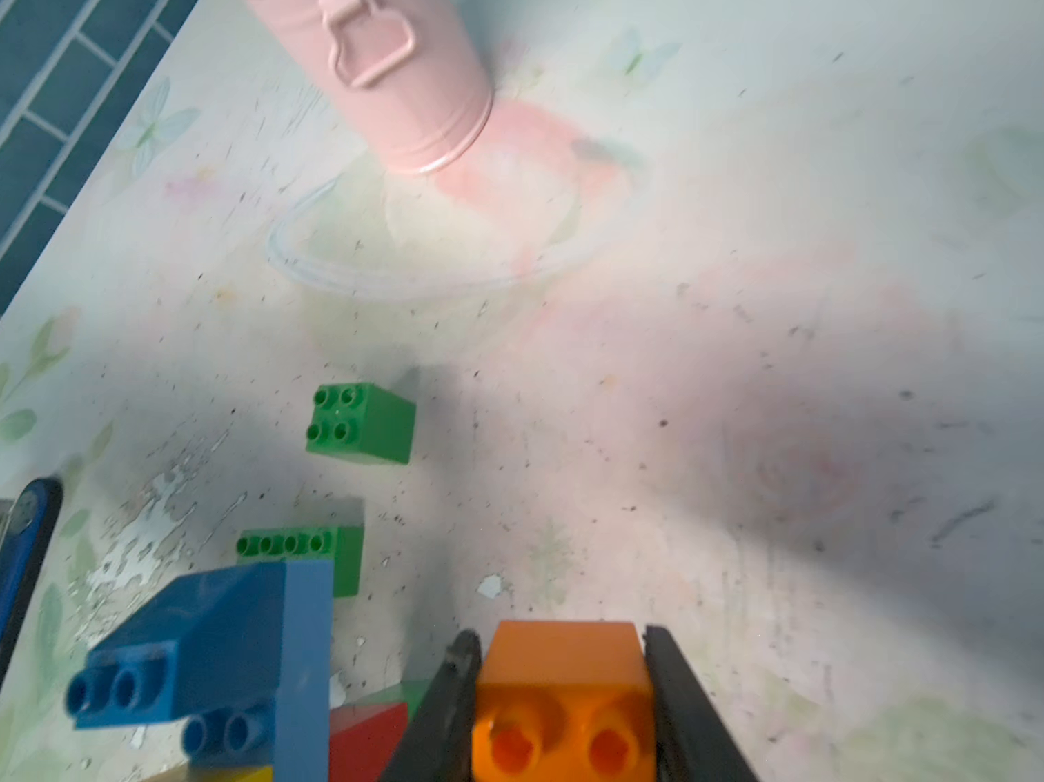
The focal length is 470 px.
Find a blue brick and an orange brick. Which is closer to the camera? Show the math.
Blue brick: pixel (27, 154), depth: about 49.1 cm
Orange brick: pixel (566, 717), depth: about 7.2 cm
Compare the depths: 7.2 < 49.1
Answer: orange brick
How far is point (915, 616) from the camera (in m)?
0.169
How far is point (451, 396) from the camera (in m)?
0.260
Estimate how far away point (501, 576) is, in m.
0.221
